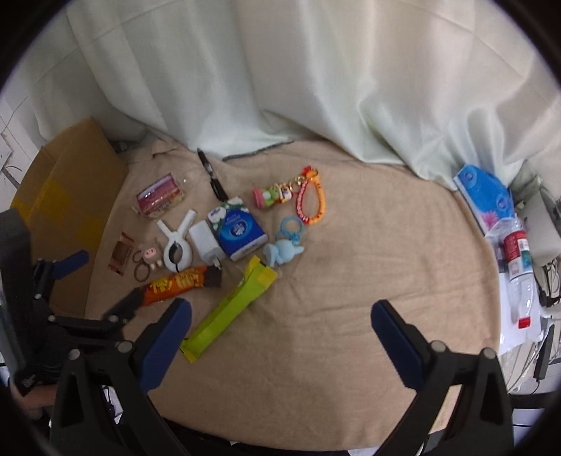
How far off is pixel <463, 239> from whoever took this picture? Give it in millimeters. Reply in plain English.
The range from the camera to pixel <463, 239> is 264 millimeters.
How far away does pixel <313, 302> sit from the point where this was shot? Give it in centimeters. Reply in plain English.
The distance between the lens and pixel <313, 302> is 23 centimeters.
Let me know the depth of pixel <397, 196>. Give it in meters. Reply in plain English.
Looking through the camera, pixel <397, 196> is about 0.30 meters away.
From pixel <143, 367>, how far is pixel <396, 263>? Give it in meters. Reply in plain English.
Measured in 3D, the distance from pixel <143, 367> to pixel <396, 263> is 0.28 meters.
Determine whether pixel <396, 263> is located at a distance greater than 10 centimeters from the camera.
Yes.
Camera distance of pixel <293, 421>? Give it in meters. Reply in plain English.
The camera sees pixel <293, 421> at a depth of 0.17 meters.
